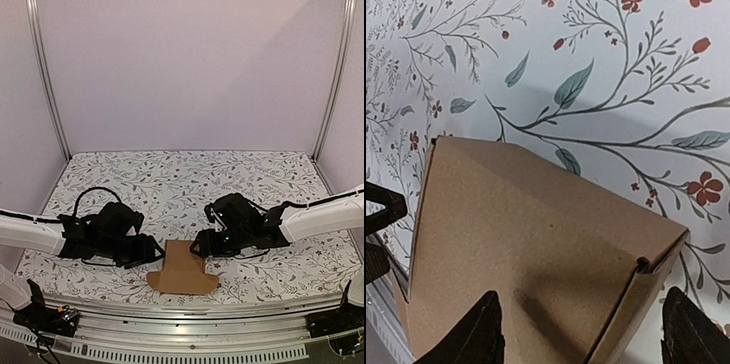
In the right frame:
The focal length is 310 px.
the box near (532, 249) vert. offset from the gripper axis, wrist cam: Up 0.015 m
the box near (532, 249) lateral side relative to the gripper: Left
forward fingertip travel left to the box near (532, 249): 0.012 m
